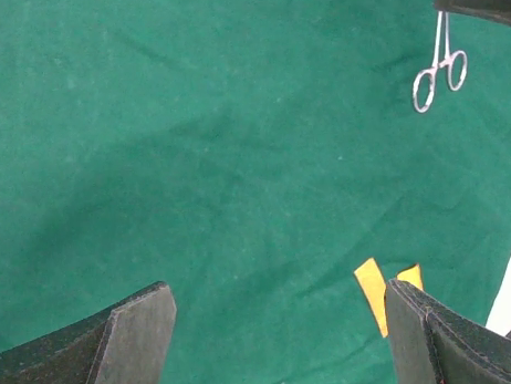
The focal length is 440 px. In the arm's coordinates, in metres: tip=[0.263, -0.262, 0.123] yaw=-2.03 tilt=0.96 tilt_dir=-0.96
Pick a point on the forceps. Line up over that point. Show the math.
Forceps: pixel (439, 63)
Spot straight below the gripper: (175, 259)
Offset right in the image ≈ 0.214 m
Offset up in the image ≈ 0.139 m
Image right, in the arm's axes = (cos(yaw), sin(yaw)) = (cos(-2.03), sin(-2.03)) = (-0.443, -0.896)
Image up, in the arm's axes = (-sin(yaw), cos(yaw)) = (0.896, -0.443)
Move = offset right × image right + offset up × image up = 0.214 × (-0.443, -0.896) + 0.139 × (0.896, -0.443) = (0.030, -0.253) m
Target = tip + move = (0.263, -0.262) + (0.030, -0.253) = (0.293, -0.515) m
Distance to move = √(0.030² + (-0.253)²) = 0.255 m
Lined up before moving (within 0.02 m)? 0.255 ≥ 0.02, so no
